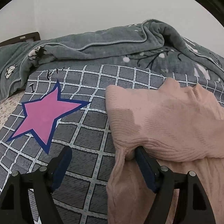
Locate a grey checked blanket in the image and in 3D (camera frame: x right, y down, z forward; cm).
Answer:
(77, 138), at (-4.8, 3.7, 14.1)

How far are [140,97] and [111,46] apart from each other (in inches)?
7.70

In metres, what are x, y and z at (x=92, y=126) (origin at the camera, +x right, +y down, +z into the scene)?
(-0.029, 0.023, 0.158)

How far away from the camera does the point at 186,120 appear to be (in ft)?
0.486

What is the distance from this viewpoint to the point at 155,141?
0.372ft

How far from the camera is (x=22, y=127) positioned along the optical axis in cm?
15.4

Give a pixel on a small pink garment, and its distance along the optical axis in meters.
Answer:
[174, 120], 0.147 meters

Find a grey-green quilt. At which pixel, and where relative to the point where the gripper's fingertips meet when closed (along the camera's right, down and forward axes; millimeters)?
(105,46), offset (-5, -238, 143)

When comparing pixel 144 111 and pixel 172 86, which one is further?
pixel 172 86

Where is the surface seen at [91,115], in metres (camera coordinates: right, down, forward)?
(-0.035, 0.005, 0.177)

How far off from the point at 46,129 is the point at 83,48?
252 mm

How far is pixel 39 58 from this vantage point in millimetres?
265

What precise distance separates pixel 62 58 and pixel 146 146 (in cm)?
32.2

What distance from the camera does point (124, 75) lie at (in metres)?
0.253

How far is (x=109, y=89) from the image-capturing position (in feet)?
0.572

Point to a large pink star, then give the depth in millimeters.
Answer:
(45, 113), 178 millimeters

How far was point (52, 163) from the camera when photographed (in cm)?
6.9

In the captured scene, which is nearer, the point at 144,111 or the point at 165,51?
the point at 144,111

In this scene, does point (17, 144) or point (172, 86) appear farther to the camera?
point (172, 86)

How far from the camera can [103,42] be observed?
27.3cm

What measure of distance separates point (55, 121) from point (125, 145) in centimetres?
12.8
